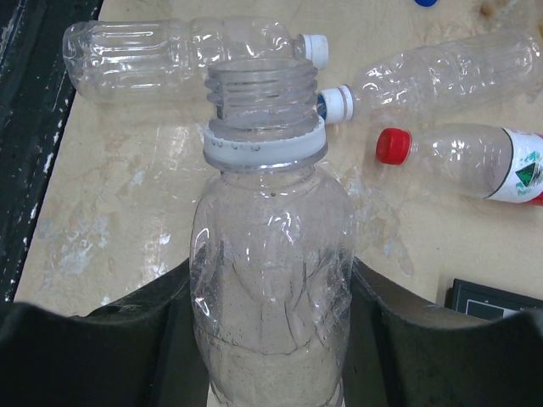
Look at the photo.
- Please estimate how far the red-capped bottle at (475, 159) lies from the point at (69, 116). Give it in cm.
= 35.8
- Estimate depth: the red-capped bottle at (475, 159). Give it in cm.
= 28.3
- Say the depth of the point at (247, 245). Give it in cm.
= 9.1
